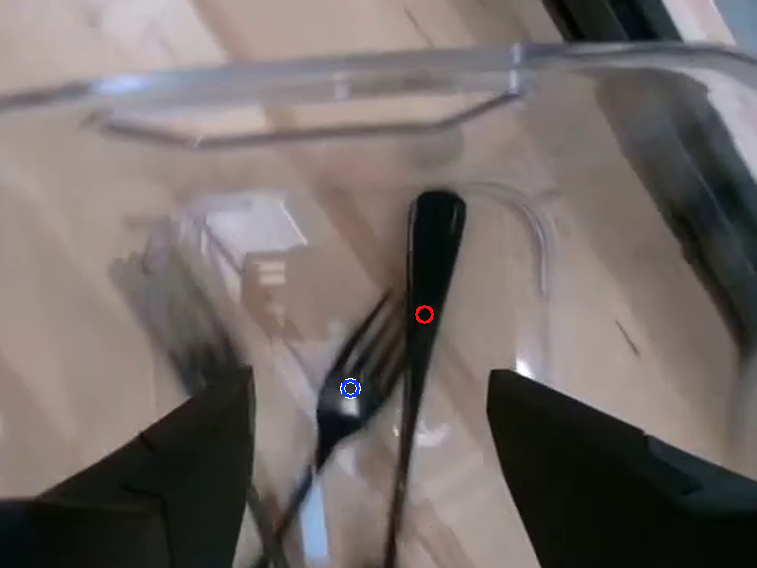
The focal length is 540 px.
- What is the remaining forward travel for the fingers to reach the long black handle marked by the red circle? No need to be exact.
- It's 75 millimeters.
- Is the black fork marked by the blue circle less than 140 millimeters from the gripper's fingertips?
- yep
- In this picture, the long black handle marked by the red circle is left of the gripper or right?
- I'm going with right.
